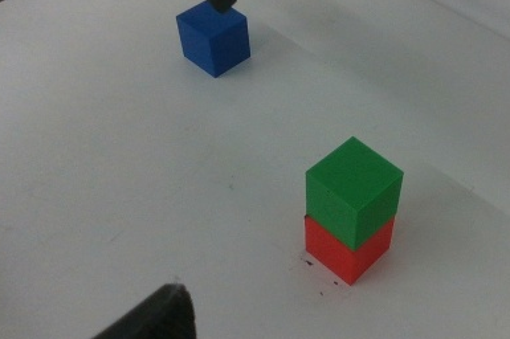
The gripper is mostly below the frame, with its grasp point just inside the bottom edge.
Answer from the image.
(1) Give the lateral move that would center the gripper on the green cube.
Solution: Left by 0.001 meters
(2) How far does the arm still need to advance before the fingertips are even with the green cube?
[A] 0.283 meters [B] 0.407 meters
Solution: A
